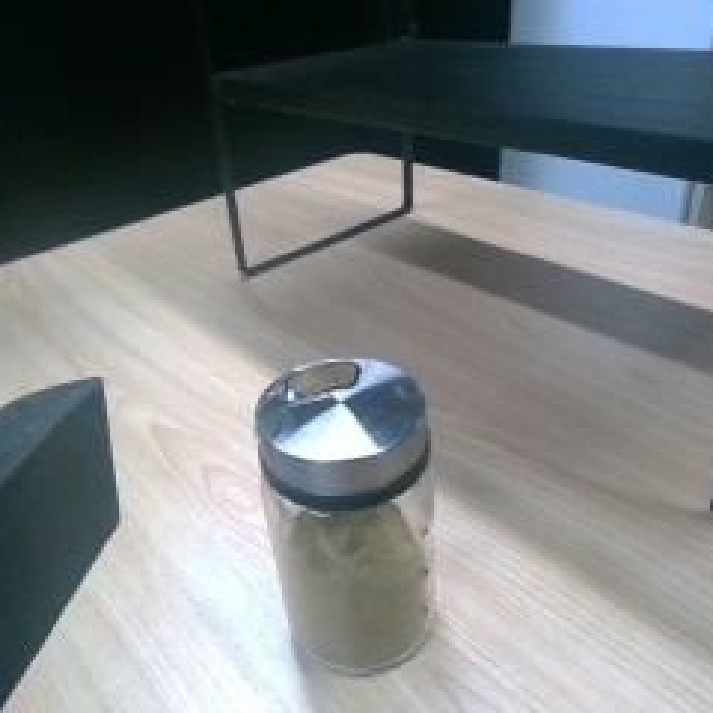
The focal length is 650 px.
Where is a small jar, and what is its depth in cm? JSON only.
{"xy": [340, 411], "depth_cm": 25.4}
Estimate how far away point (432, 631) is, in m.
0.313
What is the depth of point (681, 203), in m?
1.735
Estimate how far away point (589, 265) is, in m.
0.646
